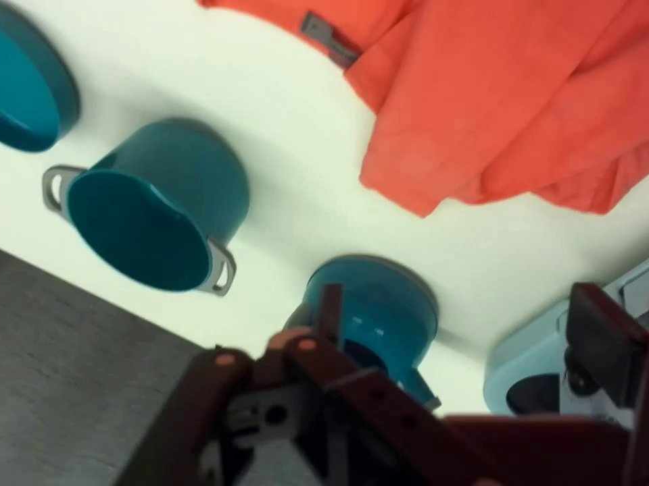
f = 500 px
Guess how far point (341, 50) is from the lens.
I'd estimate 30.5 cm.
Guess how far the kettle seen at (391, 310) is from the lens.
I'd estimate 40.1 cm.
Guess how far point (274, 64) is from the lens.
I'd estimate 33.5 cm.
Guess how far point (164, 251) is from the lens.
I'd estimate 43.2 cm.
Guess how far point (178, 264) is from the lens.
I'd estimate 42.2 cm.
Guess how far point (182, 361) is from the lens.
I'd estimate 90.0 cm.
